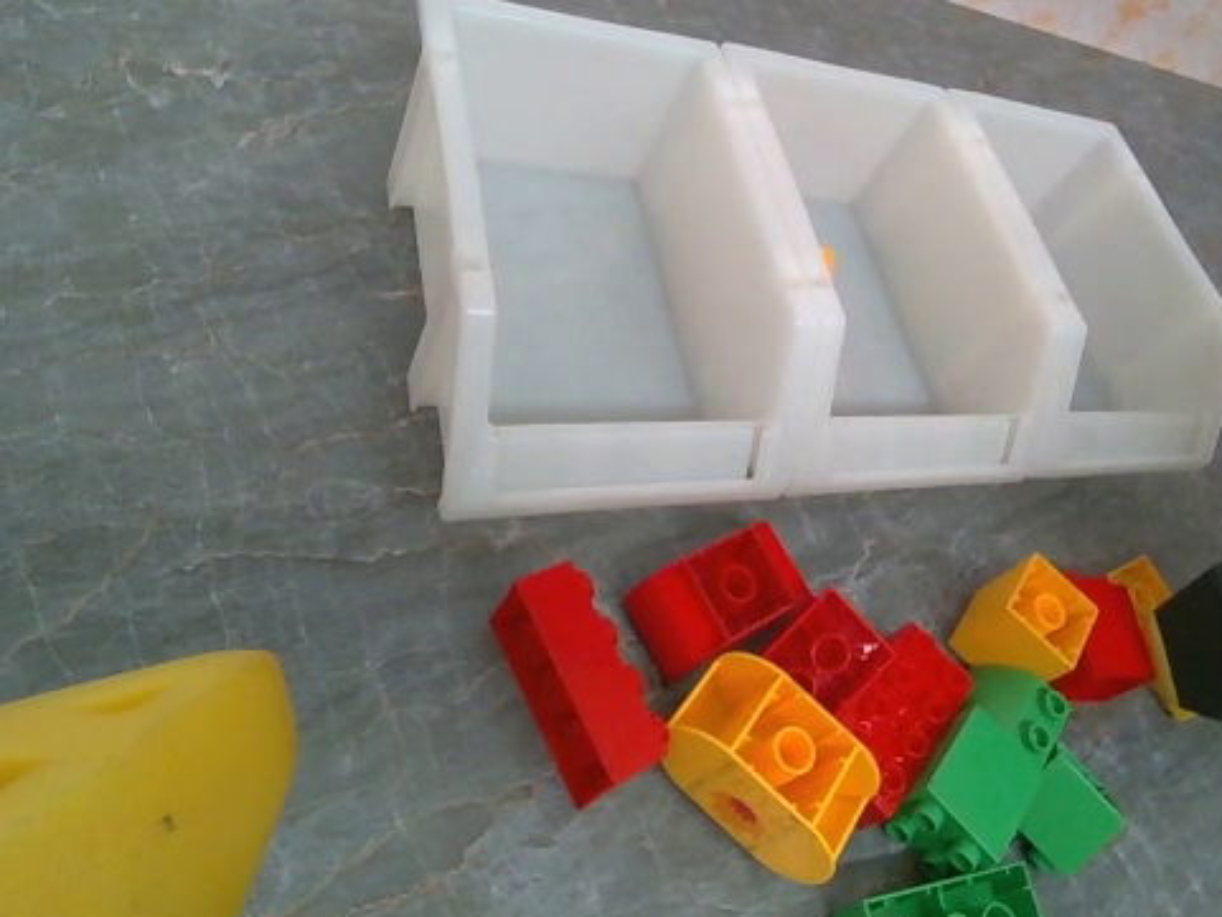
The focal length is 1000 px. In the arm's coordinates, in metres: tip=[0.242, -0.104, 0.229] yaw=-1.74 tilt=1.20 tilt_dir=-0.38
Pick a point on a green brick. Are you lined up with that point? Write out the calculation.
Green brick: pixel (1073, 819)
Spot straight below the gripper: below the image
Error right in the image ~ 0.216 m
Error up in the image ~ 0.056 m
Image right, in the arm's axes = (cos(yaw), sin(yaw)) = (cos(-1.74), sin(-1.74)) = (-0.168, -0.986)
Image up, in the arm's axes = (-sin(yaw), cos(yaw)) = (0.986, -0.168)
Move = error right * image right + error up * image up = 0.216 * (-0.168, -0.986) + 0.056 * (0.986, -0.168) = (0.019, -0.222) m
New position = tip + move = (0.242, -0.104) + (0.019, -0.222) = (0.261, -0.326) m
Length of the move = sqrt(0.019**2 + (-0.222)**2) = 0.223 m
Lined up (within 0.02 m)? 0.223 >= 0.02, so no
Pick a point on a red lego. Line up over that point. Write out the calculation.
Red lego: pixel (583, 692)
Spot straight below the gripper: below the image
Error right in the image ~ 0.038 m
Error up in the image ~ 0.068 m
Image right, in the arm's axes = (cos(yaw), sin(yaw)) = (cos(-1.74), sin(-1.74)) = (-0.168, -0.986)
Image up, in the arm's axes = (-sin(yaw), cos(yaw)) = (0.986, -0.168)
Move = error right * image right + error up * image up = 0.038 * (-0.168, -0.986) + 0.068 * (0.986, -0.168) = (0.061, -0.049) m
New position = tip + move = (0.242, -0.104) + (0.061, -0.049) = (0.303, -0.153) m
Length of the move = sqrt(0.061**2 + (-0.049)**2) = 0.078 m
Lined up before moving (within 0.02 m)? 0.078 >= 0.02, so no
